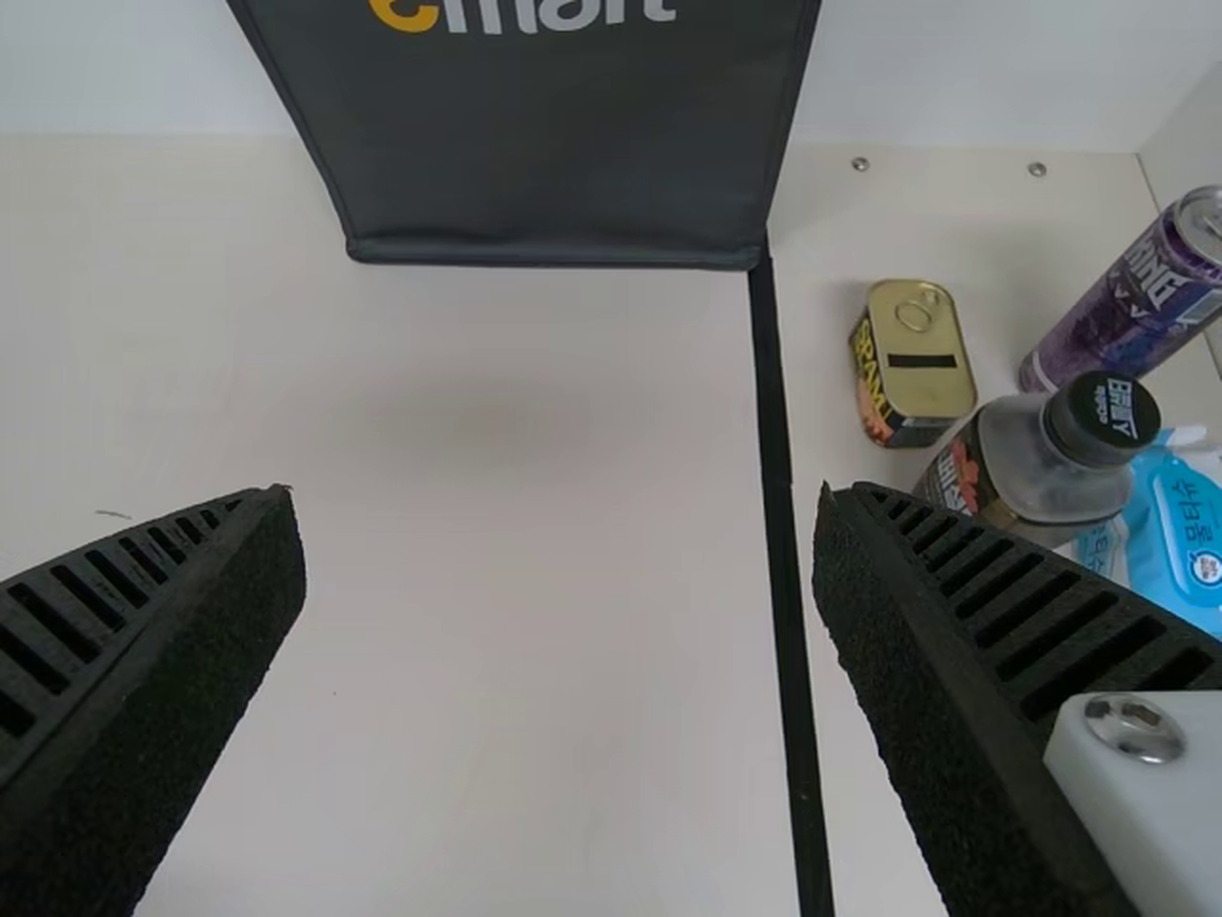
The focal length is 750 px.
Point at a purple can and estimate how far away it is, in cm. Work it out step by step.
Pixel: (1137, 297)
Endpoints: (1106, 273), (1183, 347)
Apparent size = sqrt((1183 - 1106)^2 + (347 - 273)^2) = 107 px
True size ≈ 5.8 cm
Depth = focal length * true size / apparent size = 750 * 5.8 / 107 = 40.7 cm
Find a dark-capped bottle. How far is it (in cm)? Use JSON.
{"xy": [1041, 461], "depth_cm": 34.4}
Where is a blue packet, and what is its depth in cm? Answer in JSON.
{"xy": [1180, 535], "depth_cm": 37.4}
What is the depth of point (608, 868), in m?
0.38
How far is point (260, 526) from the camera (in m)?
0.10
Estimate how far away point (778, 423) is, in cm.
49.2
